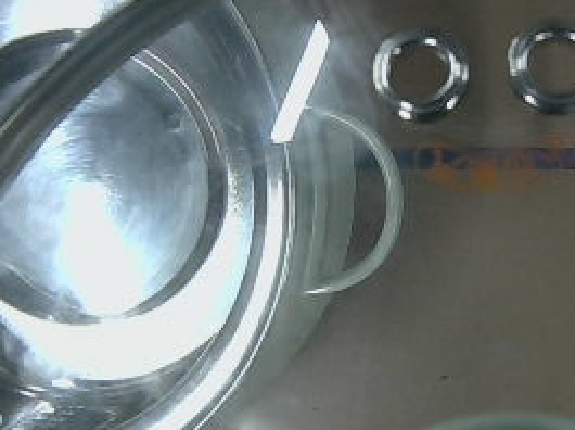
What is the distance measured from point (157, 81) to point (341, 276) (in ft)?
0.385

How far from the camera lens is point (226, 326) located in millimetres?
383

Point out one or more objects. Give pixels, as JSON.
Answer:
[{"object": "pot", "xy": [20, 187]}]

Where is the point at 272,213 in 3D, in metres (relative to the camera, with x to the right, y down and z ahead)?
(-0.005, 0.000, 0.384)

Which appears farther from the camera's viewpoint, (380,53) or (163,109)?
(163,109)

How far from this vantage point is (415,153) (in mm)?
451

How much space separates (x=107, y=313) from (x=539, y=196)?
206 mm

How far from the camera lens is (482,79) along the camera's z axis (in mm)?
425

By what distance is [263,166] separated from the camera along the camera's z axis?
0.382 metres

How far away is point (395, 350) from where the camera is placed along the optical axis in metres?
0.485

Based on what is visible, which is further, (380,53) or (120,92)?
(120,92)

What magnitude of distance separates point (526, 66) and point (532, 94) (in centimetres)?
2.1

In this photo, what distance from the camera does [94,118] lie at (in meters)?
0.470

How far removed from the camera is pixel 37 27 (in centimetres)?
46.6

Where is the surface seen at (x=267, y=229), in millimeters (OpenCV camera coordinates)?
(-7, 5, 379)

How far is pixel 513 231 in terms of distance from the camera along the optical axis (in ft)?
1.548

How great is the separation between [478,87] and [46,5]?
0.623ft

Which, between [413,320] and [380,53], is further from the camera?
[413,320]
